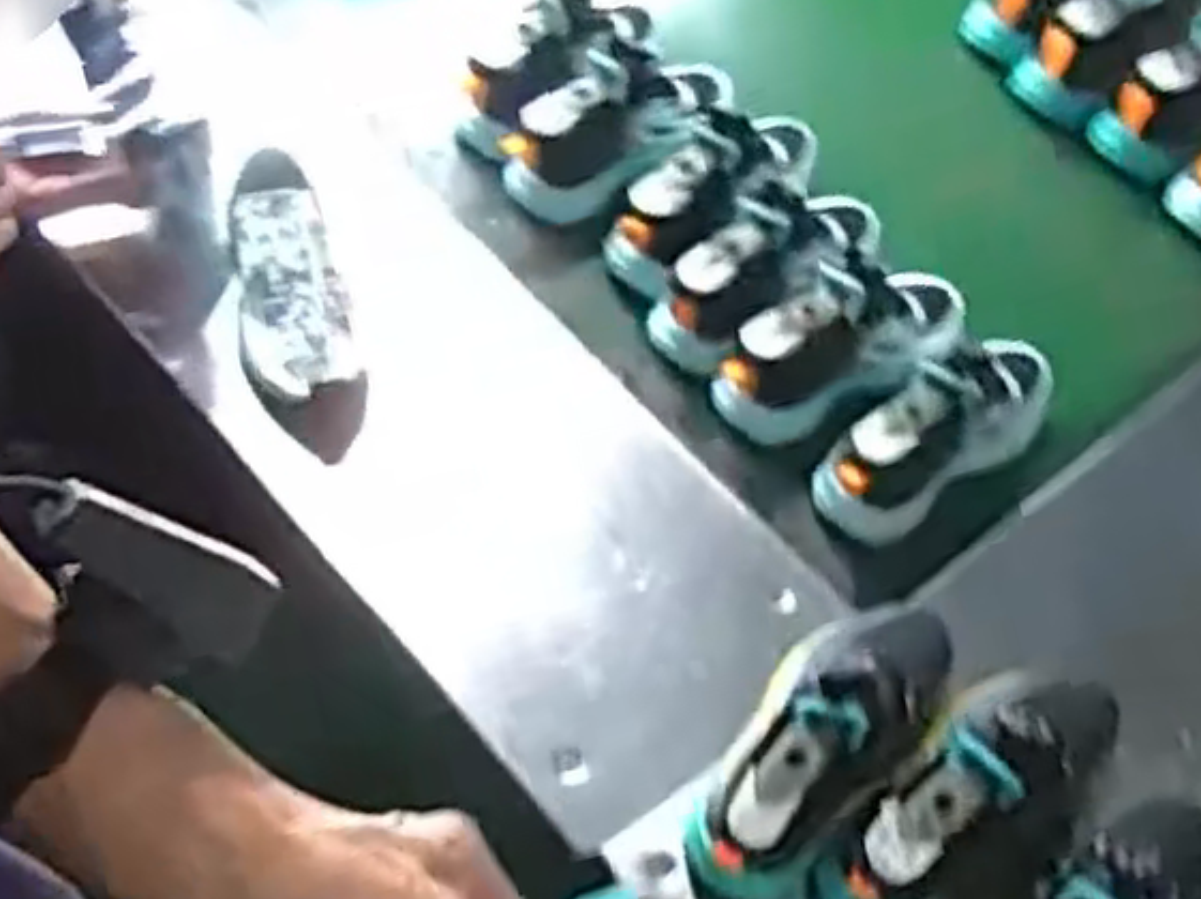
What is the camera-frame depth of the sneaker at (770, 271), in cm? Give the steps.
Opposite edges: (652, 350), (862, 203)
True size across the line of sight ≈ 18.5 cm
Size in the image = √((862 − 652)² + (350 − 203)²) = 256 px
Focal length ≈ 1440 px
Distance = focal length × true size / size in the image = 1440 × 18.5 / 256 = 104.1 cm
